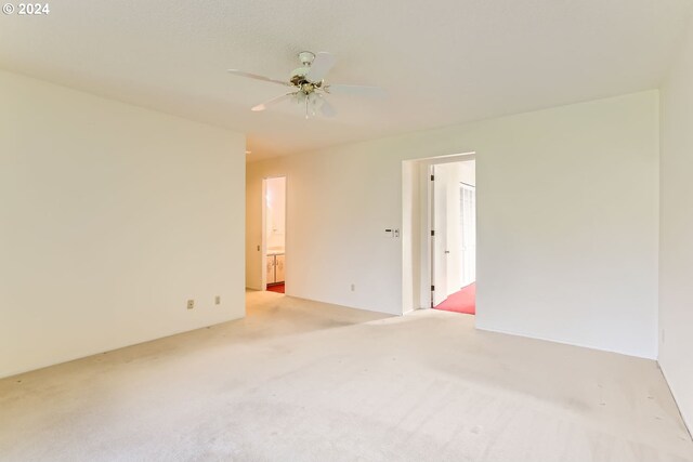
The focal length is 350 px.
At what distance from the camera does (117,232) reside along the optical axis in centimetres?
362

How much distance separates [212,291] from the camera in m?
4.50

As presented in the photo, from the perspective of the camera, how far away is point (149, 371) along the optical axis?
3045 mm

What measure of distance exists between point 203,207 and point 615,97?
460 cm

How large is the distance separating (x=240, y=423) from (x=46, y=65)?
3.11m

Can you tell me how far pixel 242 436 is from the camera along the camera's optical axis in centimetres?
212

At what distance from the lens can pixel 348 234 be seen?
545 cm

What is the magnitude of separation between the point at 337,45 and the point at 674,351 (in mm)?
3278

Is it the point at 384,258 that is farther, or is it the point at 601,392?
the point at 384,258

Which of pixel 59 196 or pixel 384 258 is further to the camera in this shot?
pixel 384 258

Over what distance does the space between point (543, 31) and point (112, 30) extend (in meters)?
2.78

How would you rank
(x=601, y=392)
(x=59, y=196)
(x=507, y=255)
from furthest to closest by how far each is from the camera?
1. (x=507, y=255)
2. (x=59, y=196)
3. (x=601, y=392)

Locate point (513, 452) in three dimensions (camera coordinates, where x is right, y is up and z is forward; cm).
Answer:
(93, -124, 197)

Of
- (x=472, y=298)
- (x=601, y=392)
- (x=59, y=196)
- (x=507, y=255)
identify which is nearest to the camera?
(x=601, y=392)

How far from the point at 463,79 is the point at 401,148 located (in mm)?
1881

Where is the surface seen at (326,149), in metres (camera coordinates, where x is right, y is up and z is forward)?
(-0.32, 1.30, 5.64)

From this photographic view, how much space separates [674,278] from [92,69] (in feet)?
15.7

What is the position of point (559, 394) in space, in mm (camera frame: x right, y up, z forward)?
(1591, -1222, 2643)

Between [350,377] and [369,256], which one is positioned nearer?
[350,377]

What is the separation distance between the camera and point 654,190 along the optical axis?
3268 millimetres

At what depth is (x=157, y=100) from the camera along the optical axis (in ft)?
11.6

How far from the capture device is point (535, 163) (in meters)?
3.88

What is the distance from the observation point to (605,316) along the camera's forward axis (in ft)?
11.5
